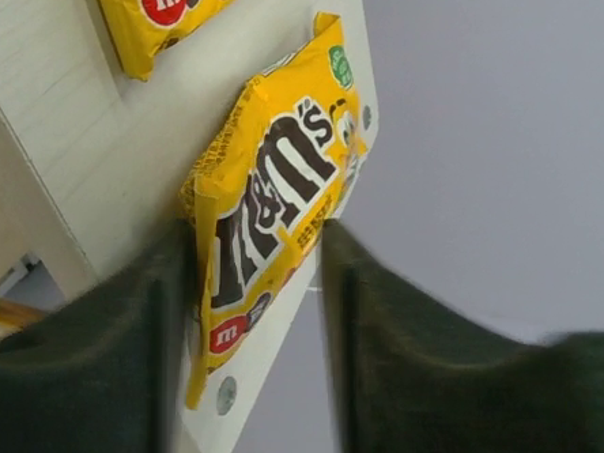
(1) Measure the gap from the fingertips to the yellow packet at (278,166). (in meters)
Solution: 0.021
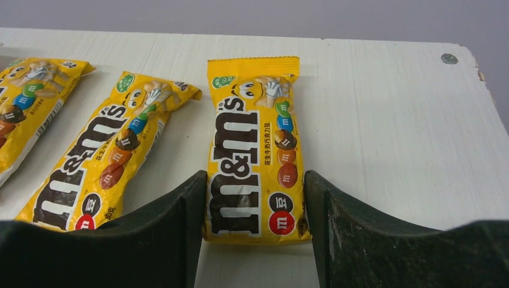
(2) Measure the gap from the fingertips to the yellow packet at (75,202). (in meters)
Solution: 0.096
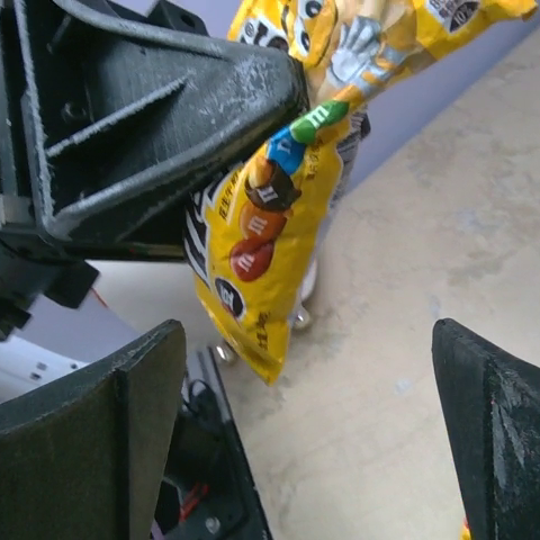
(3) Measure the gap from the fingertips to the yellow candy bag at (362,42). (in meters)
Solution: 0.083
